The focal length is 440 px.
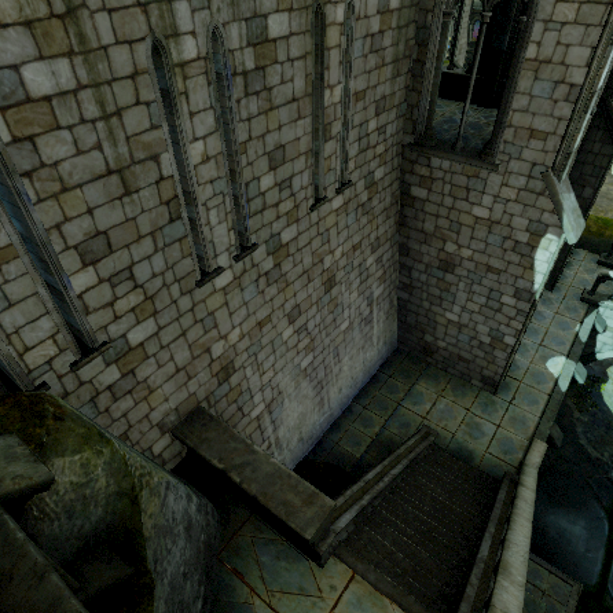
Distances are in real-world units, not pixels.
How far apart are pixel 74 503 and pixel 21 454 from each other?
150 centimetres

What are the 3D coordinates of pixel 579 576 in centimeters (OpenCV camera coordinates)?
(1011, 1003, 1607)

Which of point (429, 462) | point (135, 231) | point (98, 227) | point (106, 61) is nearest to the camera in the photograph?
point (106, 61)

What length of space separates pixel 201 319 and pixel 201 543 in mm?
3569

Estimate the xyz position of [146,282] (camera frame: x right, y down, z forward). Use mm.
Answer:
(-2400, -351, 6618)

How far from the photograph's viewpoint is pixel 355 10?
314 inches

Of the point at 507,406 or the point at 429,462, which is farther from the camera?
the point at 507,406

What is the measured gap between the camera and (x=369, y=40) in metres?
8.69

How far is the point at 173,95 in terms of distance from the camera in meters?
5.77

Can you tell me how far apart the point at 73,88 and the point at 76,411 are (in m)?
3.53

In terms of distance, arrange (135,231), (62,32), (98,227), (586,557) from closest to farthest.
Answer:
(62,32)
(98,227)
(135,231)
(586,557)

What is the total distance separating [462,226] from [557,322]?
26.1 ft

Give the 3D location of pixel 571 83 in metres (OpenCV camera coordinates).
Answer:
(5.25, -4.42, 8.74)

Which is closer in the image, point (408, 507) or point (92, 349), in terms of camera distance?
point (92, 349)

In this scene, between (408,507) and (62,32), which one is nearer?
(62,32)

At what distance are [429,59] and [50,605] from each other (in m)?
11.5

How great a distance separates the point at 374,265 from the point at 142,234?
303 inches

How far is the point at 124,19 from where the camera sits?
4.91 meters

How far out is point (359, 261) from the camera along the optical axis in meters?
11.8

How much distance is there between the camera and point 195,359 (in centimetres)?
801

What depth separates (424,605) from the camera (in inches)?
261

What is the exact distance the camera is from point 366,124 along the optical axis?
9.83 metres

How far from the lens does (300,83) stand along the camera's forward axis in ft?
24.9
